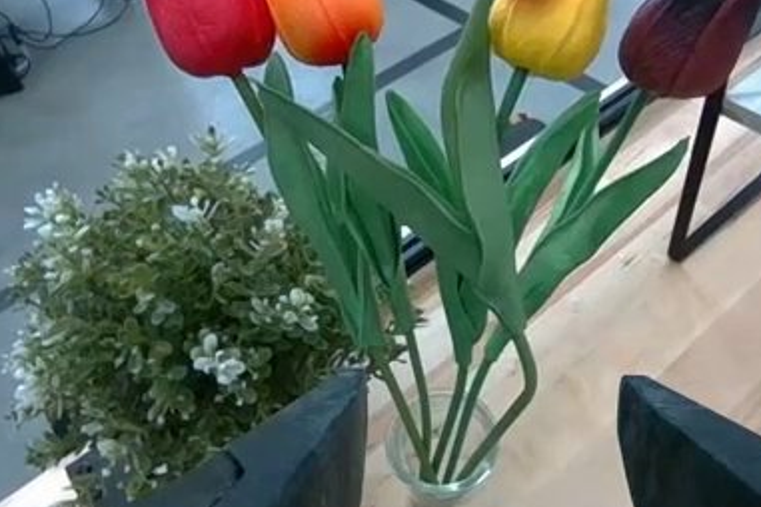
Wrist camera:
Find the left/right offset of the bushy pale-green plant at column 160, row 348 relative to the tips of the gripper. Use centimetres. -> Left: 12.2 cm.
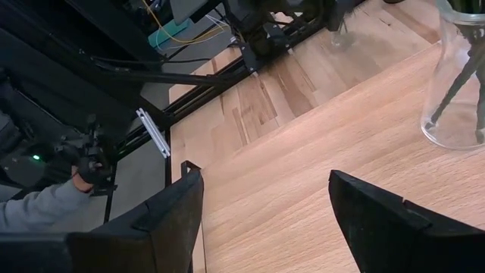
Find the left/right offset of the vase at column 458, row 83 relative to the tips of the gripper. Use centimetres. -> Right: 14.1 cm.
